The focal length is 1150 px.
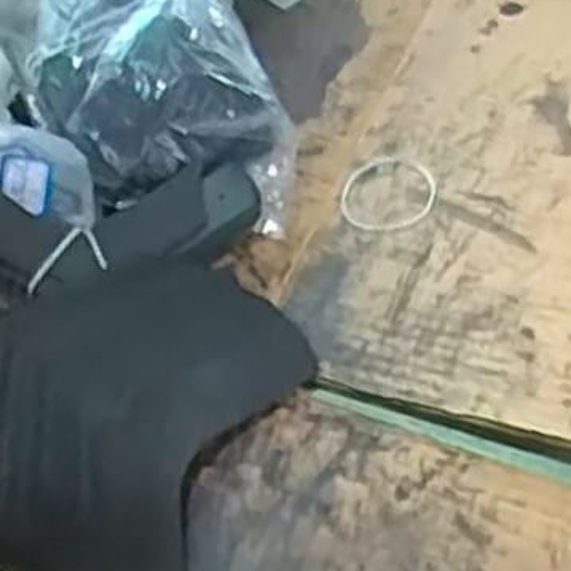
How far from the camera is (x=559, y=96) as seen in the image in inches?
26.48

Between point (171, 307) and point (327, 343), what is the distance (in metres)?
0.08

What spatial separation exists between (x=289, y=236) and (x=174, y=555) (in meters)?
0.18

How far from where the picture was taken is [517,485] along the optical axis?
52.9 centimetres

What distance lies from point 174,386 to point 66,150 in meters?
0.13

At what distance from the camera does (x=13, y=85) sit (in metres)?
0.61

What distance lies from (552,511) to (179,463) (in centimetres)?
16.7

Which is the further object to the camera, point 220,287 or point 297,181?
point 297,181

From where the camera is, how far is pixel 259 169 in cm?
61.9

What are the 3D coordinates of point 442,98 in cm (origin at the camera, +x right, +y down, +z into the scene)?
(9.4, -11.3, 68.3)

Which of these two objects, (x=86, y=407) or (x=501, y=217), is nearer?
(x=86, y=407)

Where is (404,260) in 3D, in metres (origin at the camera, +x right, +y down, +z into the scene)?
(0.062, -0.013, 0.601)

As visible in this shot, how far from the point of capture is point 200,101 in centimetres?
59.3

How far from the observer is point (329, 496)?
52.6 centimetres

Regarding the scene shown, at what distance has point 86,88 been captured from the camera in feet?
1.91

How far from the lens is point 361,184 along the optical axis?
639mm

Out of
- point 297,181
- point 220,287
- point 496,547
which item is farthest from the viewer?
point 297,181

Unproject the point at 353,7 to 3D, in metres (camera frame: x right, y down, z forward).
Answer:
(0.043, -0.180, 0.733)

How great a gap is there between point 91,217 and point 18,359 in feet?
0.34

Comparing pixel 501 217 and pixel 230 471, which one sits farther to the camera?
pixel 501 217

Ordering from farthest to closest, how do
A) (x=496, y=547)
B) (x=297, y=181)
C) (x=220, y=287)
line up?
(x=297, y=181) > (x=220, y=287) > (x=496, y=547)

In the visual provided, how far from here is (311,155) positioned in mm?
651

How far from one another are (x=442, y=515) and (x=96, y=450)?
0.500ft
